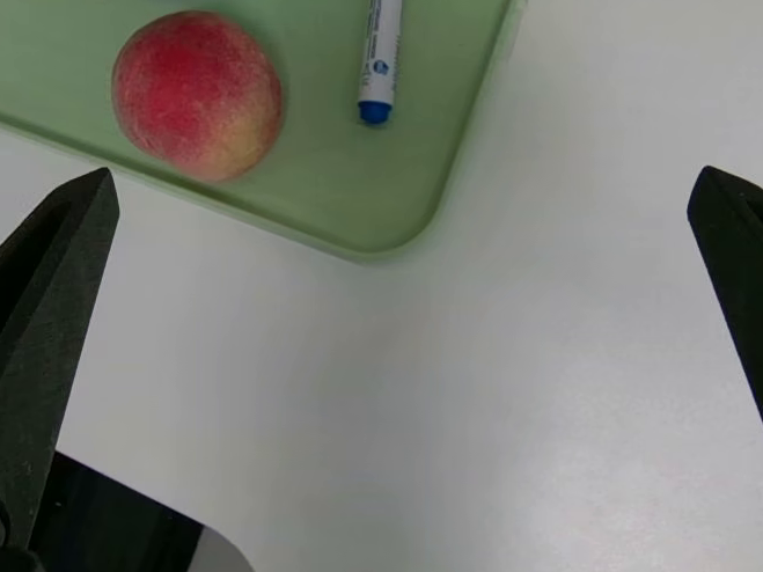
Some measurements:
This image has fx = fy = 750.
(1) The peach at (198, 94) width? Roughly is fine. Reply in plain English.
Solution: The peach at (198, 94) is approximately 7 cm in width.
